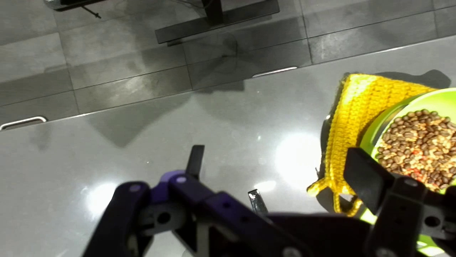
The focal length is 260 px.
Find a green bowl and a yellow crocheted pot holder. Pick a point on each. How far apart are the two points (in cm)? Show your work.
Green bowl: pixel (437, 101), depth ~ 33.3 cm
Yellow crocheted pot holder: pixel (372, 93), depth ~ 36.6 cm
Gap across the image ~ 6.6 cm
Depth gap = 36.6 - 33.3 = 3.3 cm
Straight-line distance = sqrt(gap across the image**2 + depth gap**2) = sqrt(6.6**2 + 3.3**2) = 7.4 cm
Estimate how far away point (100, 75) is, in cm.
130.2
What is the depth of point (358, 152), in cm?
14.8
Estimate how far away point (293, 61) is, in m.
1.27
